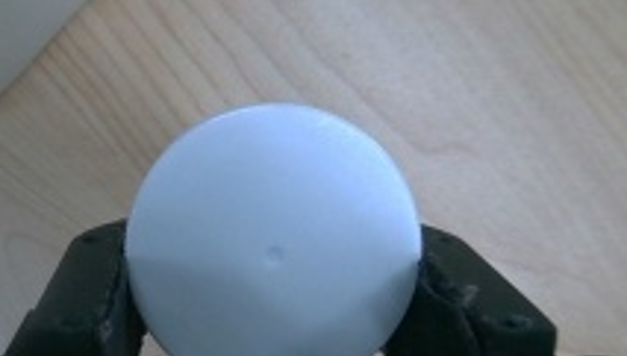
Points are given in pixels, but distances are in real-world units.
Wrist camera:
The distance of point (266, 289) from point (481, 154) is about 13.3 cm.
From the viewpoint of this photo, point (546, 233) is 21.1 cm away.
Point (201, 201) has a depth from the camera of 8.7 cm.
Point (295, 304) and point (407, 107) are 12.4 cm apart.
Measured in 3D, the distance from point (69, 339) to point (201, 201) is 2.7 cm.
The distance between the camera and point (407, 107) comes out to 20.2 cm.
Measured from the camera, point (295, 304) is 8.7 cm away.
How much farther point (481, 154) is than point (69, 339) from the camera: 13.8 cm.
